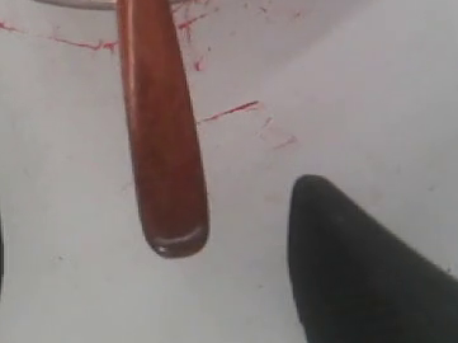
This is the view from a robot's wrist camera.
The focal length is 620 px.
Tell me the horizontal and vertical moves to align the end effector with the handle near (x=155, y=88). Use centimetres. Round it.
right 0, up 2

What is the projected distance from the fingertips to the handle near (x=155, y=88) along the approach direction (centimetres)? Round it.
3

